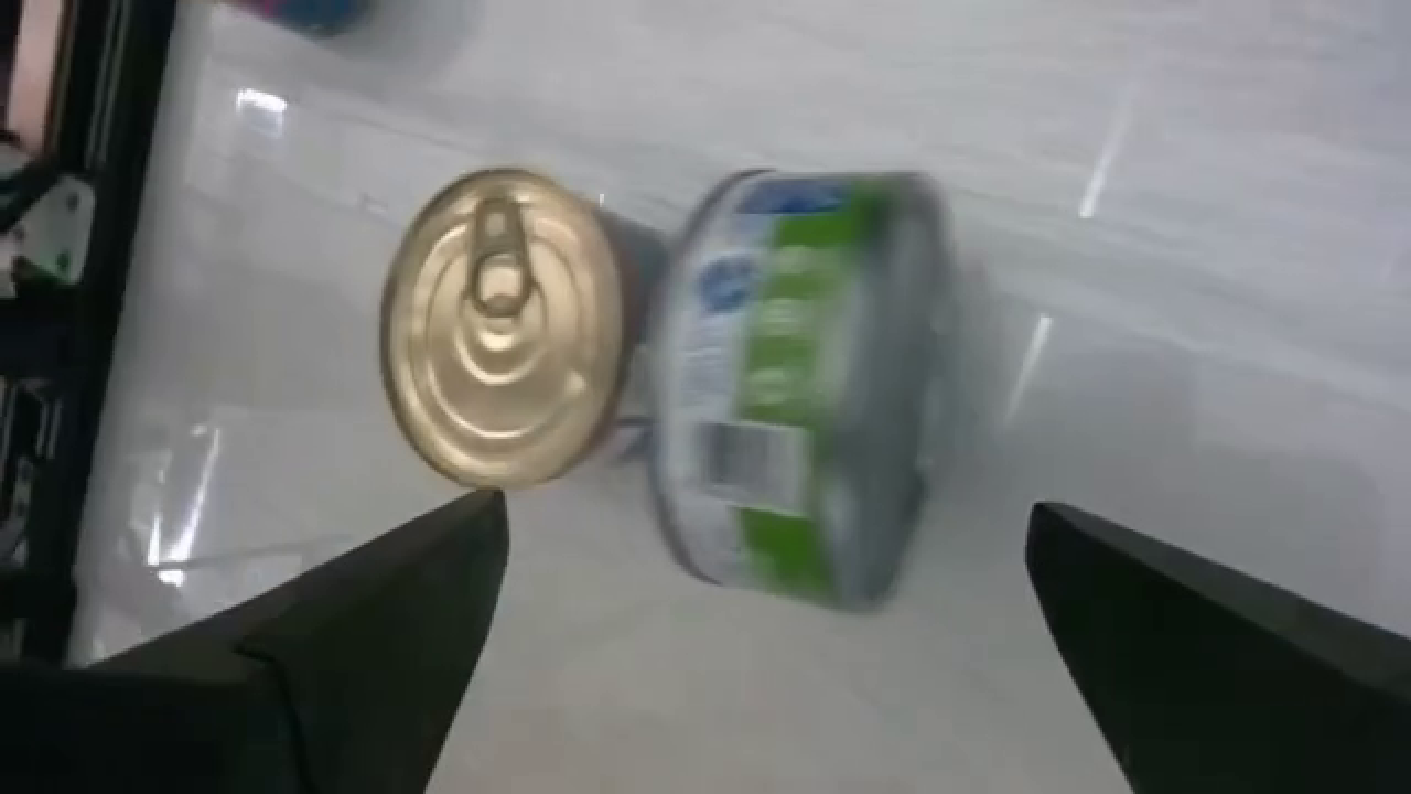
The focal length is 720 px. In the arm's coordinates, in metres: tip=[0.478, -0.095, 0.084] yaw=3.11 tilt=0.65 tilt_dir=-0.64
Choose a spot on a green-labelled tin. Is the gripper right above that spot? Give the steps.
Green-labelled tin: at (799, 391)
Spot straight below the gripper: (802, 515)
Offset right in the picture ≈ 0.000 m
Offset up in the picture ≈ 0.021 m
Picture right, in the arm's axes = (cos(yaw), sin(yaw)) = (cos(3.11), sin(3.11)) = (-1.000, 0.032)
Picture up, in the arm's axes = (-sin(yaw), cos(yaw)) = (-0.032, -1.000)
Move = offset right × picture right + offset up × picture up = 0.000 × (-1.000, 0.032) + 0.021 × (-0.032, -1.000) = (-0.001, -0.021) m
Goal = tip + move = (0.478, -0.095) + (-0.001, -0.021) = (0.477, -0.116) m
Distance to move = √((-0.001)² + (-0.021)²) = 0.021 m
Lined up (within 0.02 m)? 0.021 ≥ 0.02, so no
